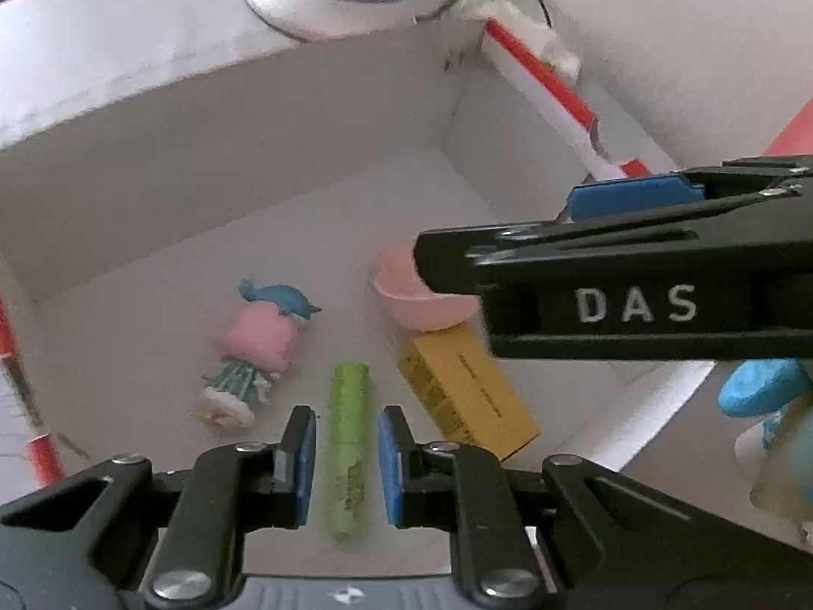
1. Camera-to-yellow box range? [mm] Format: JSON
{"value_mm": 246}
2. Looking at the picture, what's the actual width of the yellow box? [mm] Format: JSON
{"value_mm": 39}
